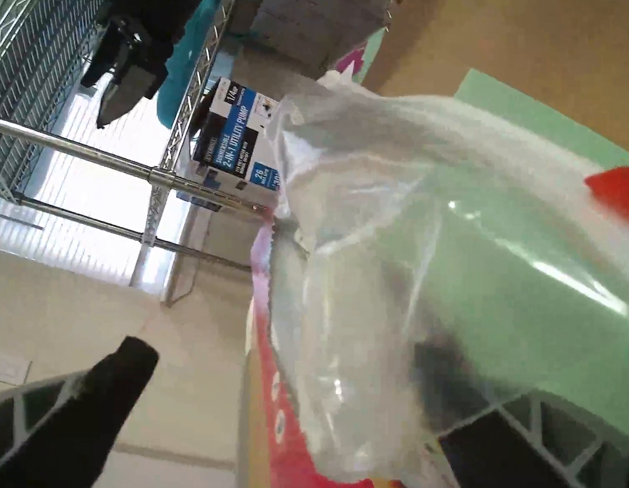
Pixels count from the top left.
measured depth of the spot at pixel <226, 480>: 110.0 cm
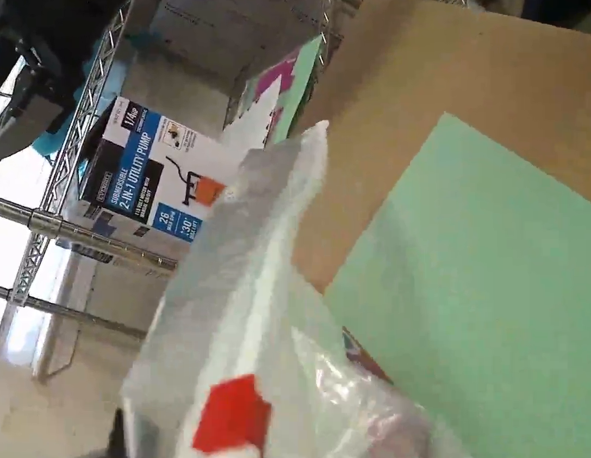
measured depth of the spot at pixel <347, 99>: 46.9 cm
